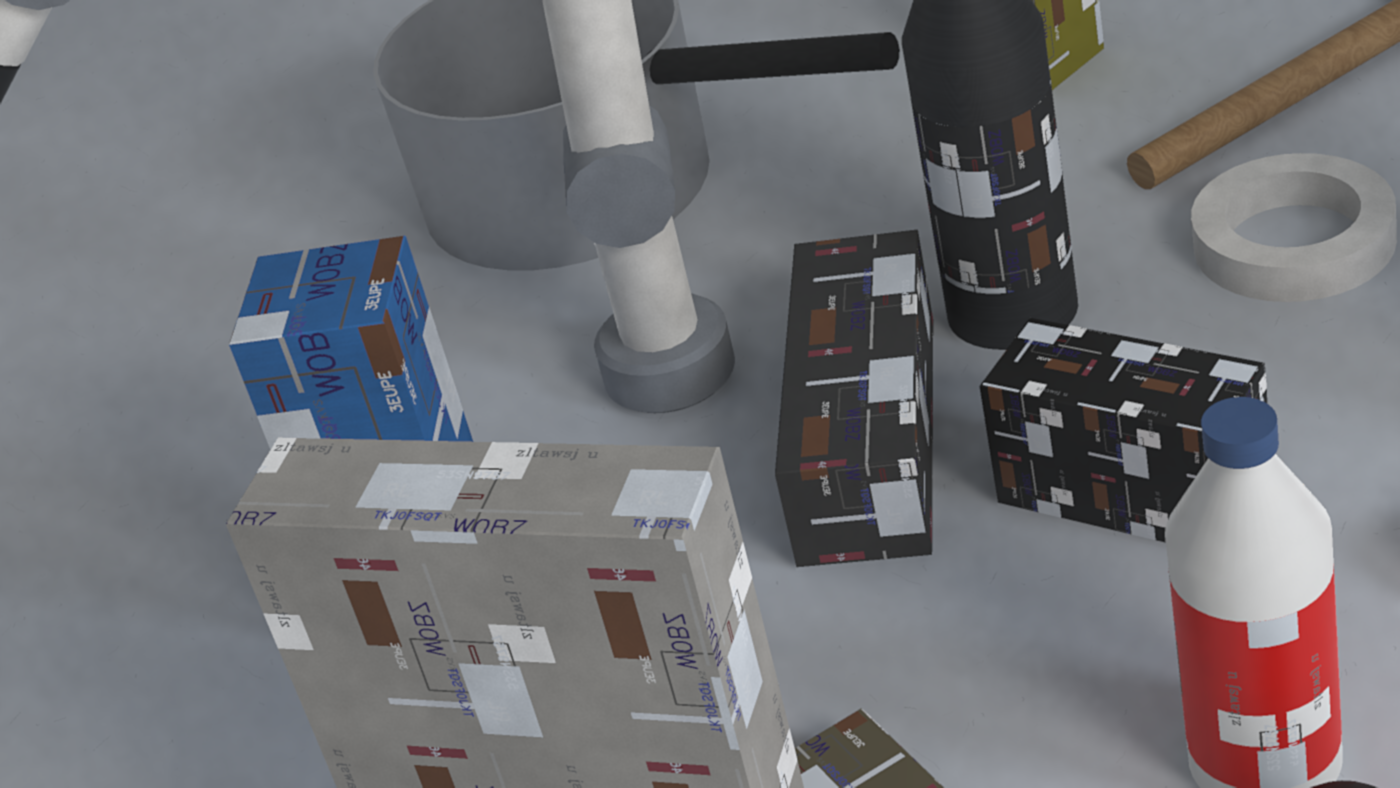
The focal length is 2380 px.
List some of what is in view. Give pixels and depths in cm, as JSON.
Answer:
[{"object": "bottle", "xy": [1254, 612], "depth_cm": 98.2}, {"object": "box", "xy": [1104, 423], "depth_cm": 117.4}]

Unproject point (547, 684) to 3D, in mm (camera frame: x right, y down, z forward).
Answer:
(-59, 113, 924)

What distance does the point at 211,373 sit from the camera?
1.49 meters

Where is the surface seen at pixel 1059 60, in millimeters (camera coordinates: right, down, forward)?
(234, -217, 1555)

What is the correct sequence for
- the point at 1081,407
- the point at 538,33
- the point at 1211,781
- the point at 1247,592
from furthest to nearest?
the point at 538,33 → the point at 1081,407 → the point at 1211,781 → the point at 1247,592

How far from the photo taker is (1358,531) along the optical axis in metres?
1.18

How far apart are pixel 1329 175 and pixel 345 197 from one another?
0.66m

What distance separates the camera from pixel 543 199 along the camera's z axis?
4.850 ft

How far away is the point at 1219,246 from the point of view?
1.35 meters

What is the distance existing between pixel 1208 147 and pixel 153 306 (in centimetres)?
68.6

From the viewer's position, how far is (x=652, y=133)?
4.252 feet

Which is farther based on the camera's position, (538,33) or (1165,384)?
(538,33)

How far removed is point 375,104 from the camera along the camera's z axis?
172.6cm

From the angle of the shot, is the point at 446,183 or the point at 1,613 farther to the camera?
the point at 446,183

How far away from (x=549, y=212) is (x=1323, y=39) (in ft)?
1.69

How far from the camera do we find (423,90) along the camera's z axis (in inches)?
62.73

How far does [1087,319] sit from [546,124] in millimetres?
347

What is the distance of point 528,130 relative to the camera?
144.7 cm
